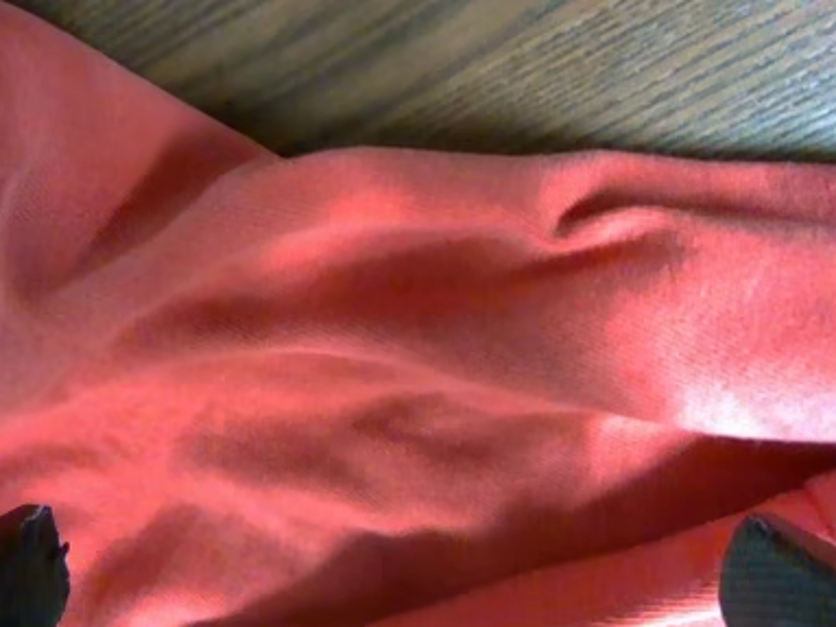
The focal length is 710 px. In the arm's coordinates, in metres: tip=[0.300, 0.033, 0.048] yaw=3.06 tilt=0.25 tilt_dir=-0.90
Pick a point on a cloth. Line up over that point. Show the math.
Cloth: pixel (402, 394)
Going straight down, the gripper lands at: (438, 389)
Error right in the picture ≈ -0.008 m
Error up in the picture ≈ -0.003 m
Picture right, in the arm's axes = (cos(yaw), sin(yaw)) = (cos(3.06), sin(3.06)) = (-0.997, 0.082)
Picture up, in the arm's axes = (-sin(yaw), cos(yaw)) = (-0.082, -0.997)
Move = error right · picture right + error up · picture up = -0.008 · (-0.997, 0.082) + (-0.003) · (-0.082, -0.997) = (0.008, 0.002) m
Goal = tip + move = (0.300, 0.033) + (0.008, 0.002) = (0.308, 0.035) m
Distance to move = √(0.008² + 0.002²) = 0.008 m
Lined up to begin with (within 0.02 m)? 0.008 < 0.02, so yes
